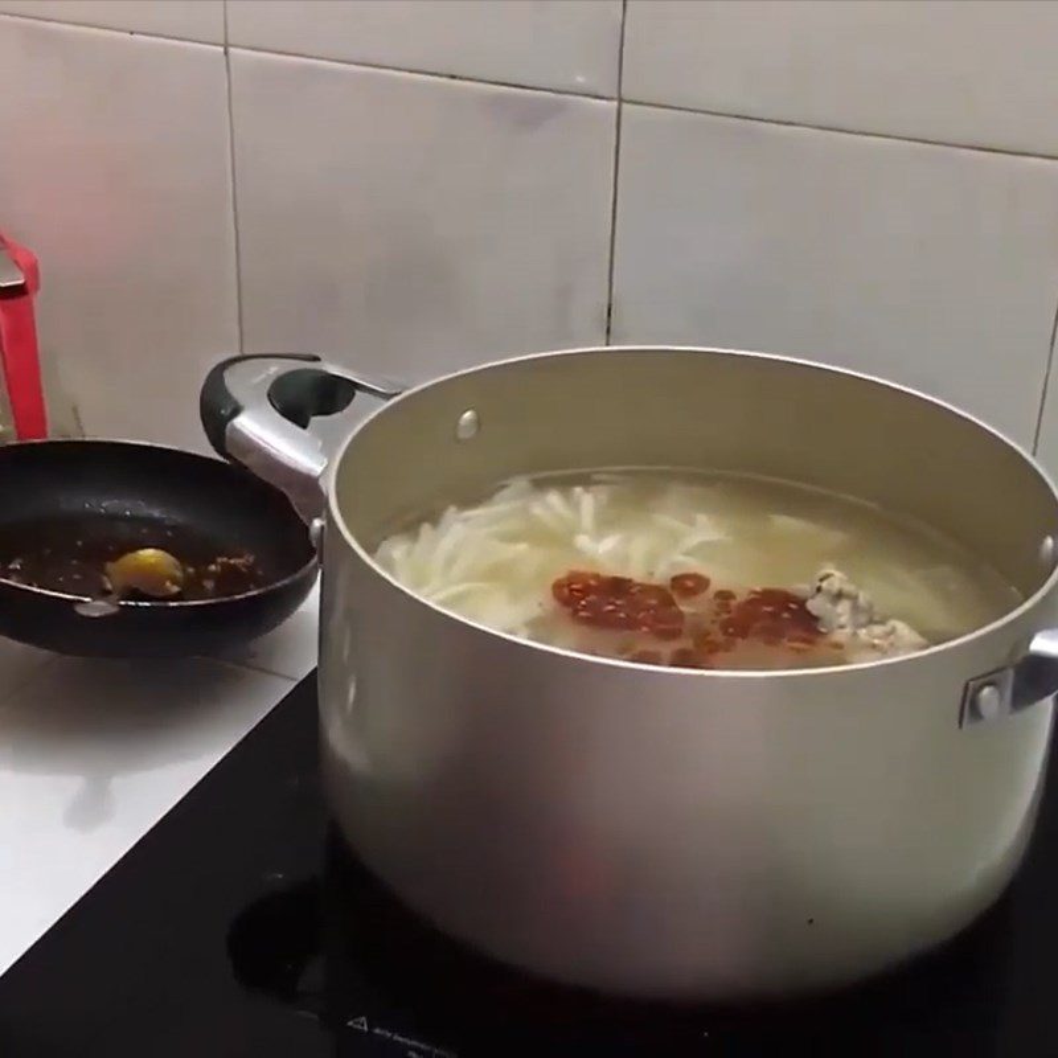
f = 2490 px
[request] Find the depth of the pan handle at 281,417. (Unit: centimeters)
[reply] It's about 88.4 cm away.
